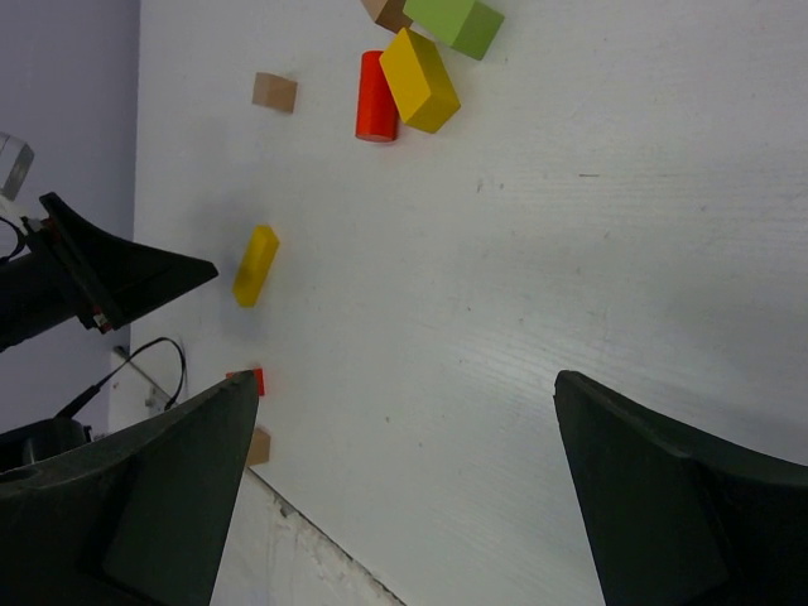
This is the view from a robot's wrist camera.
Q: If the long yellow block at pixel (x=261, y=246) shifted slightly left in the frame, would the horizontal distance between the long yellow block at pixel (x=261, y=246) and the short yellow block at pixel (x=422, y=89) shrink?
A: no
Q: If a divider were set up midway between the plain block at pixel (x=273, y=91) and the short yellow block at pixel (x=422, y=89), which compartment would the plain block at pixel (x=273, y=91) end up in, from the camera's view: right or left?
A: left
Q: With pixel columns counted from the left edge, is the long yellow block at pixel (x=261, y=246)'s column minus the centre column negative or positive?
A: negative
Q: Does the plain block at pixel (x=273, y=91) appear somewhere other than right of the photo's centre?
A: yes
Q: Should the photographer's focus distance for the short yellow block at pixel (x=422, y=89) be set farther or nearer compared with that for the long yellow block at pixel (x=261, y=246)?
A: nearer
